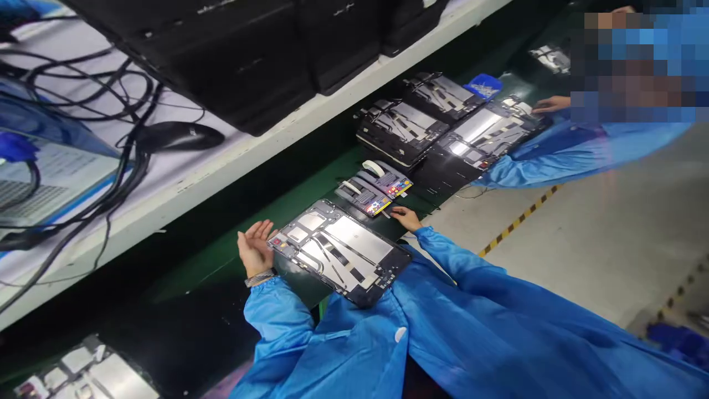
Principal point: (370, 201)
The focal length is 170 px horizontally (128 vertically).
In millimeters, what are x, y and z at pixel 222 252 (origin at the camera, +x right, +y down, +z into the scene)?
(-611, 281, 717)

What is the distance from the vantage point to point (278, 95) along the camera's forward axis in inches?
9.71

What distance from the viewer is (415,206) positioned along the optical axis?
0.705 metres

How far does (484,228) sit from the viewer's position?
4.768 ft

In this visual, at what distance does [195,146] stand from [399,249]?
16.79 inches

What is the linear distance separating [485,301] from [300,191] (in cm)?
67.0

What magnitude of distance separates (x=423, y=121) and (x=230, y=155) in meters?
0.486

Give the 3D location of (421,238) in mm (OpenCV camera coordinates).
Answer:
(150, 146, 508)

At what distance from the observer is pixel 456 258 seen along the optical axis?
16.85 inches

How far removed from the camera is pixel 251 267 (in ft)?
1.323

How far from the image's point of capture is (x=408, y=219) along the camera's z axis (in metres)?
0.554

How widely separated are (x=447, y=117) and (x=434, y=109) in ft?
0.161

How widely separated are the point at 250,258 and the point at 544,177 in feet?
3.271

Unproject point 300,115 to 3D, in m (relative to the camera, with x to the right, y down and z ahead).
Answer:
(-0.123, -0.200, 0.307)

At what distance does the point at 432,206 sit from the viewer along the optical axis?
723mm

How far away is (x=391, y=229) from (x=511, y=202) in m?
1.373

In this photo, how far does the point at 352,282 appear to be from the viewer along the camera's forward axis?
1.050ft

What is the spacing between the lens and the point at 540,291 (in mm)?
288
